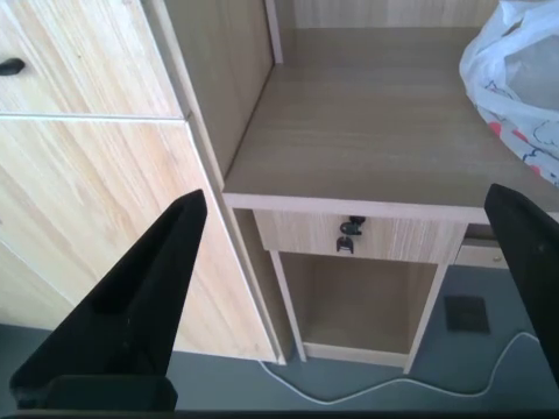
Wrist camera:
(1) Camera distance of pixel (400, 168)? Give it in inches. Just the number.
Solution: 19.0
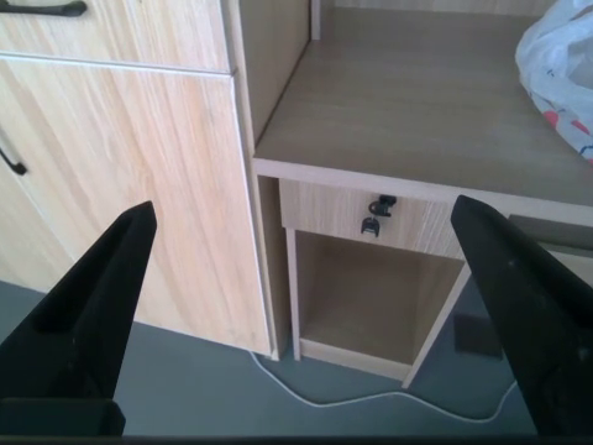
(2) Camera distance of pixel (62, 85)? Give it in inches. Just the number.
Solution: 19.0
